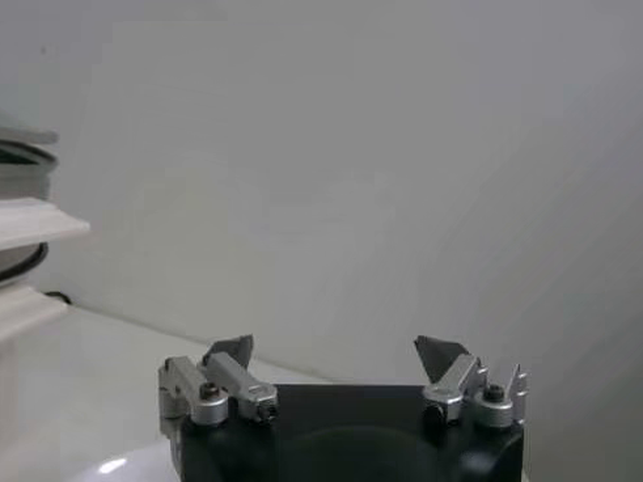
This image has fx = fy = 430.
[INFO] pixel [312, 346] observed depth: 57.2 cm.
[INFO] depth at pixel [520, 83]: 49.8 cm.
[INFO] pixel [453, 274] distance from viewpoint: 53.6 cm.
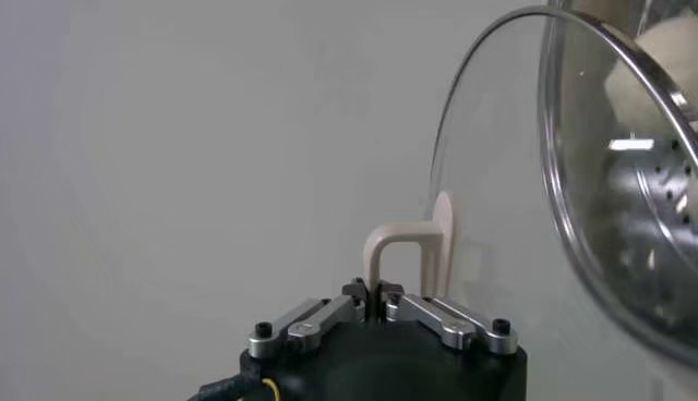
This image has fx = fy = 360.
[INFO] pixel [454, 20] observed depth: 48.8 cm.
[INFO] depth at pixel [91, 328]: 63.0 cm.
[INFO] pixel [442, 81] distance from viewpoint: 49.9 cm.
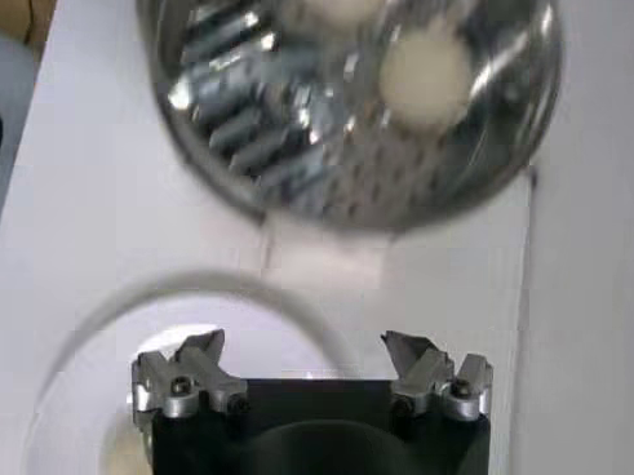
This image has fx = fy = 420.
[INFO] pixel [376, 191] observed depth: 34.5 cm.
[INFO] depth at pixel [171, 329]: 41.8 cm.
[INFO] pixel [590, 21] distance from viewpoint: 60.7 cm.
